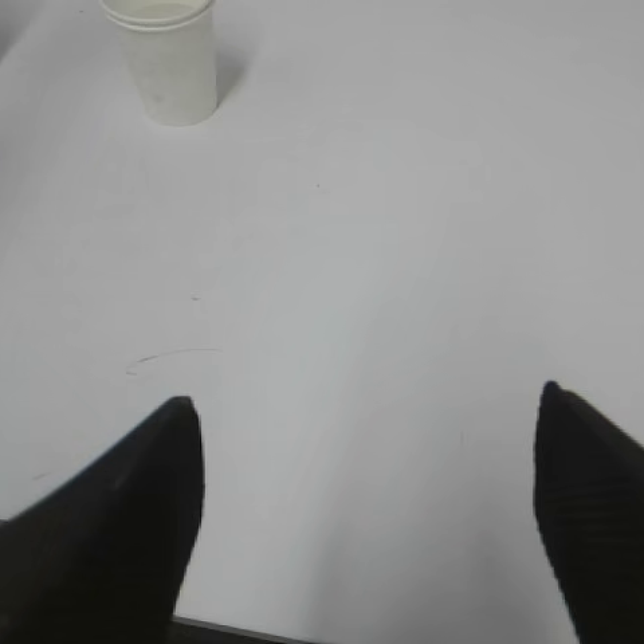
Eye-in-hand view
To line up with the cup near (165, 57), the gripper must shift left.
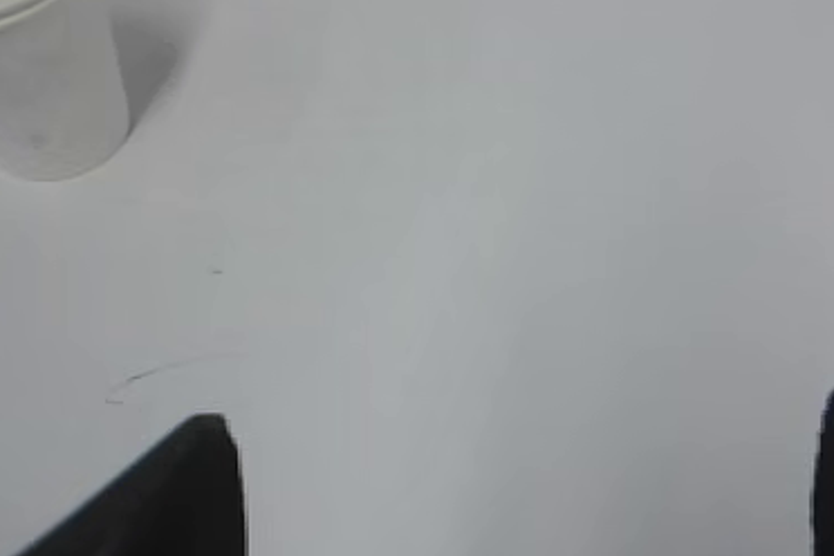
To line up with the cup near (3, 21), the gripper must shift left.
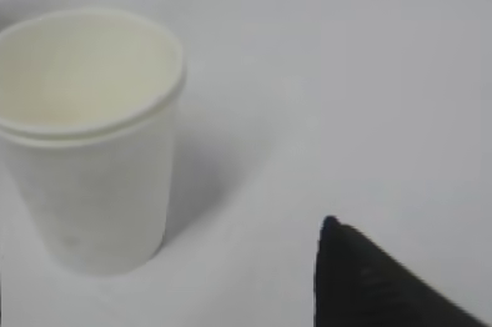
To line up with the cup near (80, 136), the gripper must shift left.
